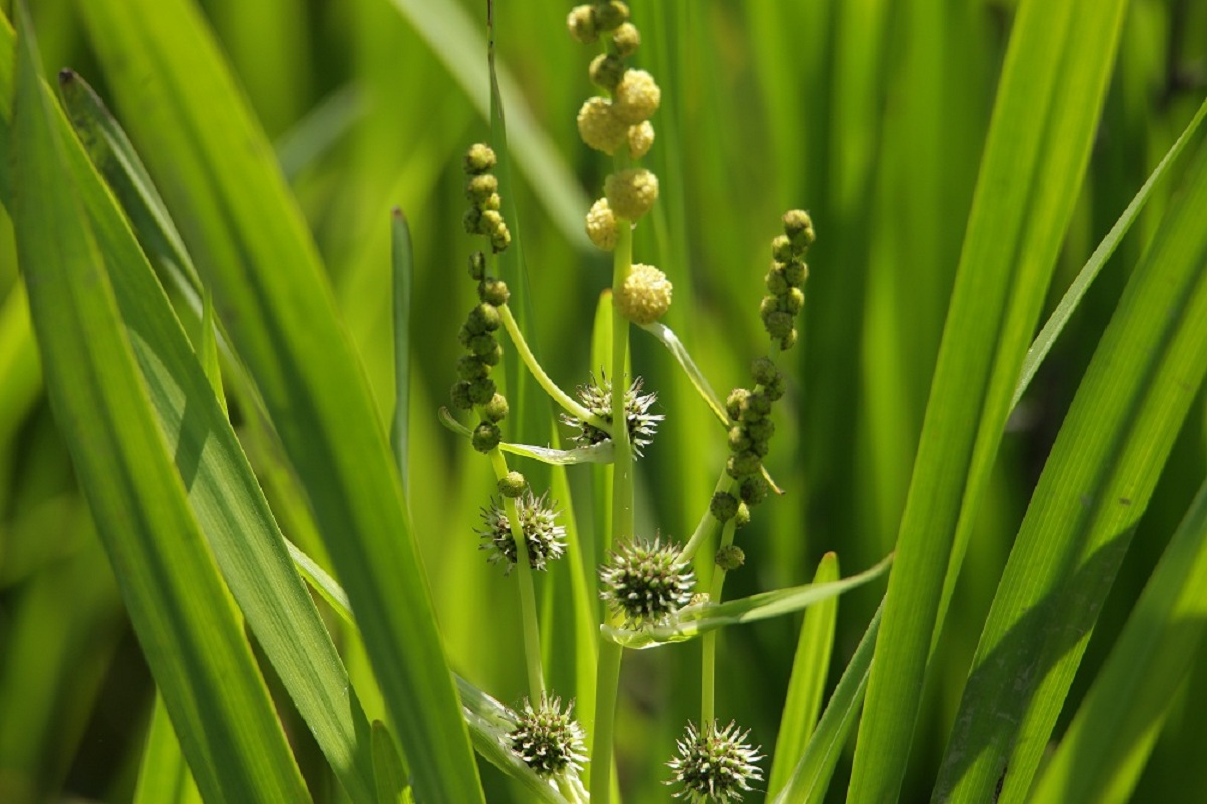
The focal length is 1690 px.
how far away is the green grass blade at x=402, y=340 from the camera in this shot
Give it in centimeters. 35.5 cm
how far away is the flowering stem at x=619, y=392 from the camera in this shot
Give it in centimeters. 31.8 cm
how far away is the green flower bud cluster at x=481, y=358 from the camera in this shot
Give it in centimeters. 31.8 cm
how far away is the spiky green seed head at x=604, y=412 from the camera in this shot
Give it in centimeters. 34.2 cm
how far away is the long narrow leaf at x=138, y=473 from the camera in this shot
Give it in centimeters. 28.7 cm
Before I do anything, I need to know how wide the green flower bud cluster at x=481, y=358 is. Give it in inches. 0.3 in
